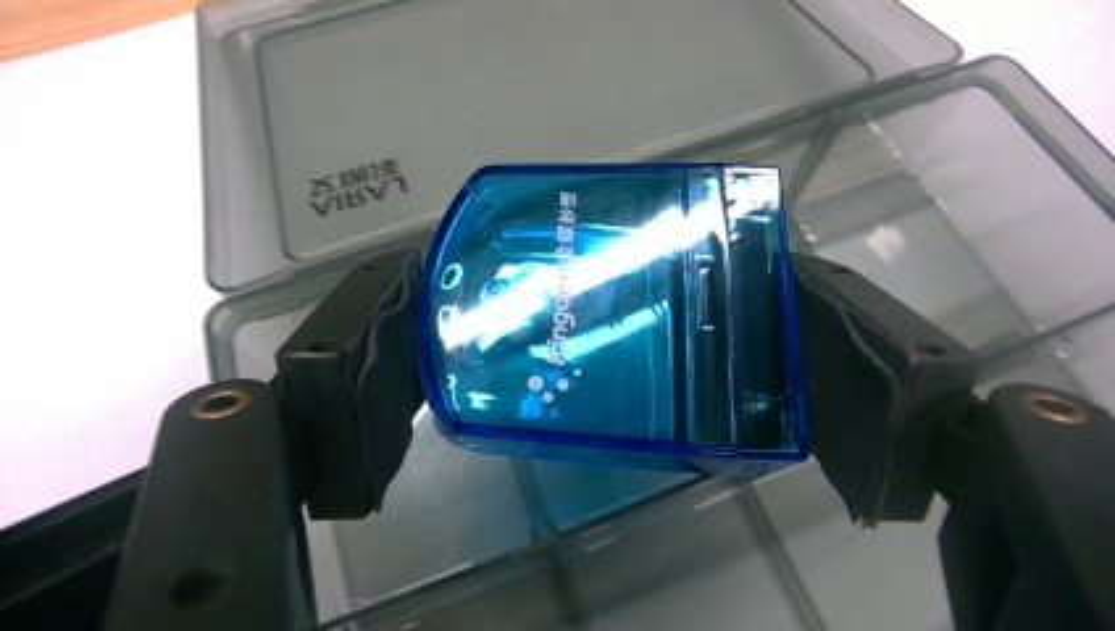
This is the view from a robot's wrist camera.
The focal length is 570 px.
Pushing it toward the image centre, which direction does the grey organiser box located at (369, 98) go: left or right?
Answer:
right
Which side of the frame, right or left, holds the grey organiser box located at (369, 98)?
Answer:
left
